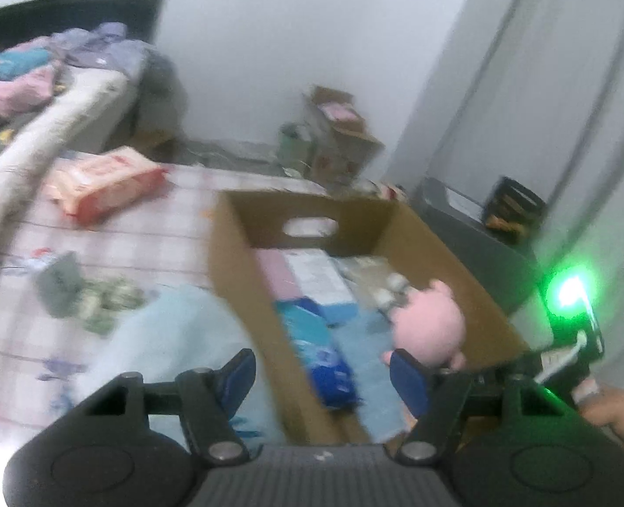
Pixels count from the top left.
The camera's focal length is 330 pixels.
- Need the farther of the point at x=301, y=73 and the point at x=96, y=477 from the camera.
- The point at x=301, y=73.
- What depth would a depth sensor at the camera report for the point at x=147, y=151? Roughly is fine. Don't use digits.
- Four feet.
- Are the camera and the point at x=195, y=156 separated by more than 9.4 feet? (yes/no)
- No.
